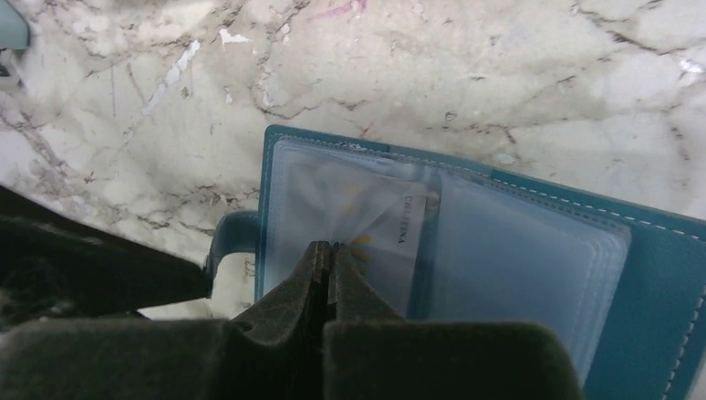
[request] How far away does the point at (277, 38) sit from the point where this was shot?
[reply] 0.166 meters
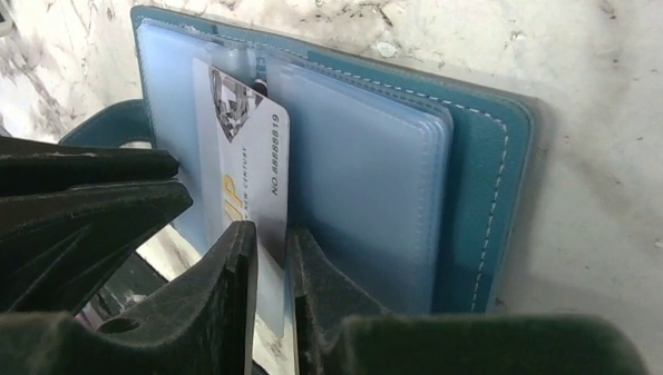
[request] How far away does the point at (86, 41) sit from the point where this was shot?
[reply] 0.240 meters
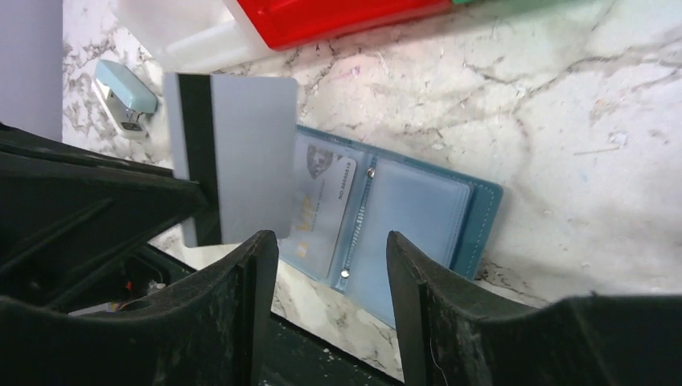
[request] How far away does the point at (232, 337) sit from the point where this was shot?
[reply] 0.095 meters
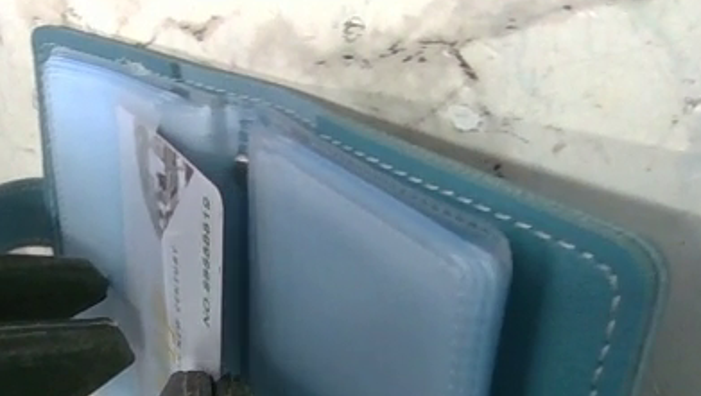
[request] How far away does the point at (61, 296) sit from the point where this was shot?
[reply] 0.179 meters
